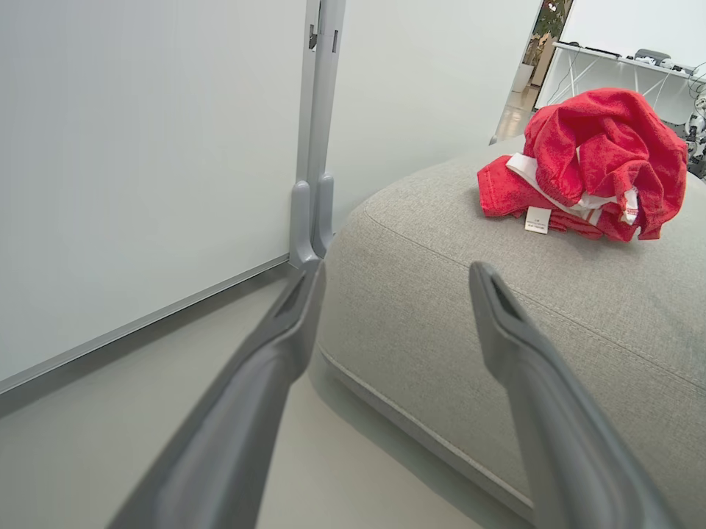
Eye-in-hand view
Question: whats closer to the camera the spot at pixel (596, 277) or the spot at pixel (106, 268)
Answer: Looks like the spot at pixel (596, 277).

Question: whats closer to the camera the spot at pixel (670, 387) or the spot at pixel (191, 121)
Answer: Looks like the spot at pixel (670, 387).

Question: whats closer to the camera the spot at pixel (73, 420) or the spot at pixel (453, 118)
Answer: Looks like the spot at pixel (73, 420).

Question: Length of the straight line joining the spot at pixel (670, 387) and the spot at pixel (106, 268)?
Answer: I'd say 63.6 cm.

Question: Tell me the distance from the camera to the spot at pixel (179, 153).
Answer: I'd estimate 49.3 cm.

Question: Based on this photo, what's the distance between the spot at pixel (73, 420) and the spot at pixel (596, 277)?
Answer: Roughly 66.9 cm.

